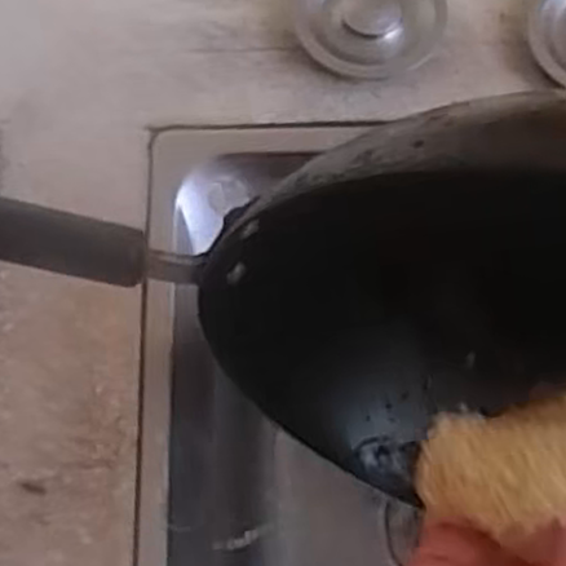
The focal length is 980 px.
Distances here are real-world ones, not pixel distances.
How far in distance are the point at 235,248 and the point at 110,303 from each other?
0.411 ft

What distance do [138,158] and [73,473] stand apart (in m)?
0.17

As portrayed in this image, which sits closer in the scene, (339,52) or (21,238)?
(21,238)

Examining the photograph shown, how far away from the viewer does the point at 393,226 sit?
1.427ft

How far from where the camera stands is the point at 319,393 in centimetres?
50.1

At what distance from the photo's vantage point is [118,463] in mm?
488

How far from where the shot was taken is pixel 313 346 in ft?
1.57

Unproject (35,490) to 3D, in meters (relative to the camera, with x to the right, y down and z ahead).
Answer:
(-0.121, 0.101, 0.484)

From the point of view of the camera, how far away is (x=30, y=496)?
484 mm

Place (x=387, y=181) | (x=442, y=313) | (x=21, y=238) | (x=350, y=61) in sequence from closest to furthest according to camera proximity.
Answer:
(x=387, y=181) → (x=21, y=238) → (x=442, y=313) → (x=350, y=61)

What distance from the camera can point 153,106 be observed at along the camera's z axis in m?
0.55

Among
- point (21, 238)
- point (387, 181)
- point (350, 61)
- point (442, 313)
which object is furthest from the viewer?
point (350, 61)

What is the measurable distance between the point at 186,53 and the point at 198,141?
0.179 ft

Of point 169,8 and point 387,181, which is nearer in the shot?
point 387,181

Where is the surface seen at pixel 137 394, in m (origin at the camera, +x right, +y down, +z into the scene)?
(-0.073, 0.056, 0.496)

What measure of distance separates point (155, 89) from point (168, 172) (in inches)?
1.98

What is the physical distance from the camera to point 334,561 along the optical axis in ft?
2.14

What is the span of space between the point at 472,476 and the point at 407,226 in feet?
0.46

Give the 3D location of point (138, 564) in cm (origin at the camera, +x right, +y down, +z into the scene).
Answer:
(-6.9, 13.5, 47.4)

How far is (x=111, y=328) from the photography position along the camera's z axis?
1.672ft

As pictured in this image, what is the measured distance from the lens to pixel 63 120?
0.55 m

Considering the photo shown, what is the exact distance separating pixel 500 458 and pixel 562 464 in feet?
0.07
